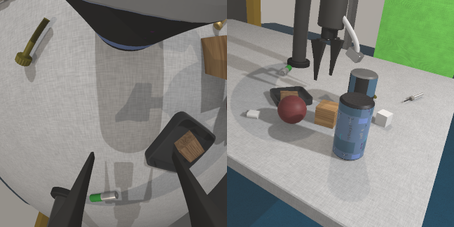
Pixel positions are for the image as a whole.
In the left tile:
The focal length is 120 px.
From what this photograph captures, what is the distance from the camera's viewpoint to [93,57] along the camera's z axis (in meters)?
0.118

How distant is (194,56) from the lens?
0.107 meters

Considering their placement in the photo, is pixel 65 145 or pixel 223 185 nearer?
pixel 65 145

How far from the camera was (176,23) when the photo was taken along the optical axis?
21mm

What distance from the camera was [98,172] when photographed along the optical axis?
20.0 cm

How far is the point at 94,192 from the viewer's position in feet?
0.792

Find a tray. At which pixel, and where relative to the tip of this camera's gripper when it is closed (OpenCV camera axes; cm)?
(169, 145), offset (6.8, 1.2, 6.3)

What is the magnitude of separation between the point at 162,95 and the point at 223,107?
0.124m

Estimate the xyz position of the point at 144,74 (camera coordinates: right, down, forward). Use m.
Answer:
(0.034, -0.045, 0.123)

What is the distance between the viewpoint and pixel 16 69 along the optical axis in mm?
123

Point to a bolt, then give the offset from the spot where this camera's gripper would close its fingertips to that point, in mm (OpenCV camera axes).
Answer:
[219,24], offset (112, -154, -28)

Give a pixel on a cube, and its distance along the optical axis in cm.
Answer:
(226, 57), 6.6 cm

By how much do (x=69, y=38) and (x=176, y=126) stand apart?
16.7 cm

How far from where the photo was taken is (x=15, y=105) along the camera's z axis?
0.486 feet

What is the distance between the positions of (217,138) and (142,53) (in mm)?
213

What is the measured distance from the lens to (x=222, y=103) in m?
0.130

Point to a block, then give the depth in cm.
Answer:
(189, 146), 13.8 cm

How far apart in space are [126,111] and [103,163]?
4.05 inches

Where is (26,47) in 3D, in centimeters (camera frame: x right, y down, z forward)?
(-10.6, -7.7, 9.7)

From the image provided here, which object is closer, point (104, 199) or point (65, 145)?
point (65, 145)

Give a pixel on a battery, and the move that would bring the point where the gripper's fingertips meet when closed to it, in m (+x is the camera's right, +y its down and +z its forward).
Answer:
(104,197), offset (-0.044, 0.153, 0.121)
